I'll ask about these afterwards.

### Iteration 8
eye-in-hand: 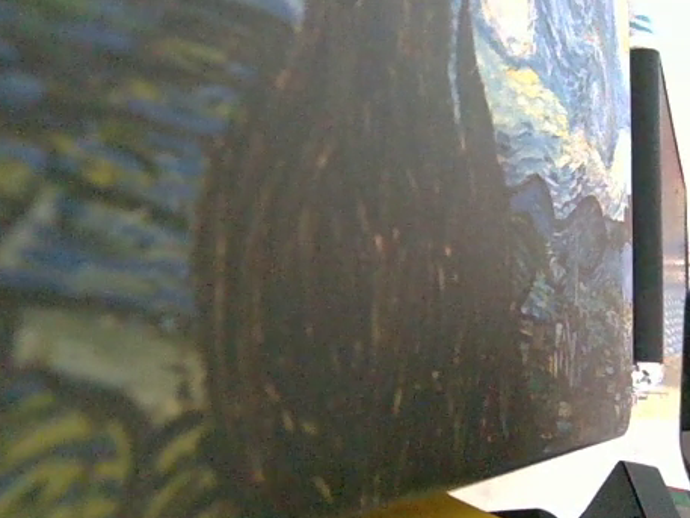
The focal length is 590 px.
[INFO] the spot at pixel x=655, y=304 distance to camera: 0.31m.

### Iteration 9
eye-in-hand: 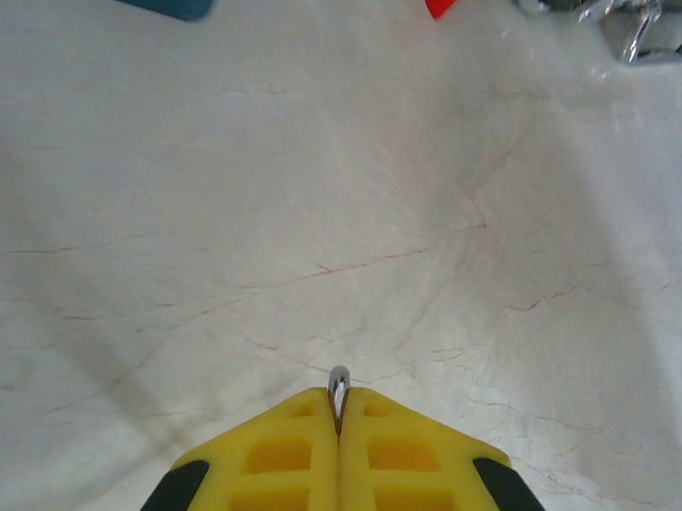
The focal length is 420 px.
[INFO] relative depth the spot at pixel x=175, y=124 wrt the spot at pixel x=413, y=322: -0.04m.
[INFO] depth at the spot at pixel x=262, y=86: 0.18m.
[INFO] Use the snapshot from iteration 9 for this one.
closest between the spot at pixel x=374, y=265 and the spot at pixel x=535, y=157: The spot at pixel x=374, y=265.
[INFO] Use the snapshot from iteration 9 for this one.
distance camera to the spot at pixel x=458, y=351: 0.20m.
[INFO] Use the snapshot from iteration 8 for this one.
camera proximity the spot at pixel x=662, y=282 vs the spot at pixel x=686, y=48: The spot at pixel x=662, y=282.
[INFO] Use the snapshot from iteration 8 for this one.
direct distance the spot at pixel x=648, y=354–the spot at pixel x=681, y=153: 0.40m.
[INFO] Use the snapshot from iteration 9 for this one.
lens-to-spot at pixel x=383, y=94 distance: 0.21m.
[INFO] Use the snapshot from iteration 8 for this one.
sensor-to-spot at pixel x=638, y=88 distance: 0.33m.
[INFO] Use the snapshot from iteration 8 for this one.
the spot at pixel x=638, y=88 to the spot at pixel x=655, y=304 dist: 0.12m.
